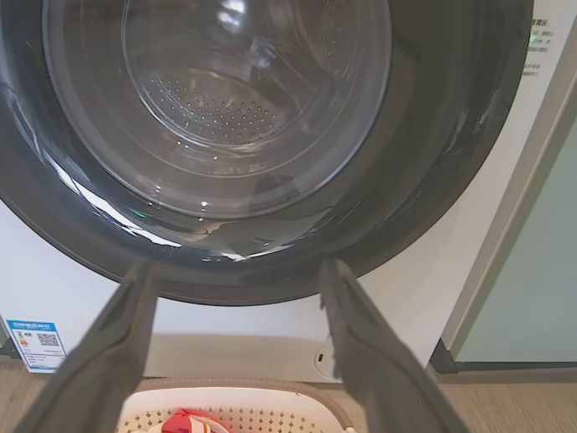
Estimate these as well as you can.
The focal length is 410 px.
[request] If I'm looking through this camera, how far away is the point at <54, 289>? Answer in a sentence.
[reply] In camera coordinates, the point at <54, 289> has a depth of 19.7 inches.
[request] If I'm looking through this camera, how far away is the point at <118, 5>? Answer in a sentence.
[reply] In camera coordinates, the point at <118, 5> has a depth of 13.5 inches.
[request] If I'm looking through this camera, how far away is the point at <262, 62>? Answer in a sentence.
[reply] In camera coordinates, the point at <262, 62> has a depth of 14.8 inches.
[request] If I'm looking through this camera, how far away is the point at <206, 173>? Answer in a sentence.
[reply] In camera coordinates, the point at <206, 173> has a depth of 17.3 inches.
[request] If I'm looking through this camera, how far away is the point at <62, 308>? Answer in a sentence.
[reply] In camera coordinates, the point at <62, 308> has a depth of 20.5 inches.
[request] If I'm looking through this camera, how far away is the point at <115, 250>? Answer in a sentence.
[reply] In camera coordinates, the point at <115, 250> has a depth of 16.8 inches.
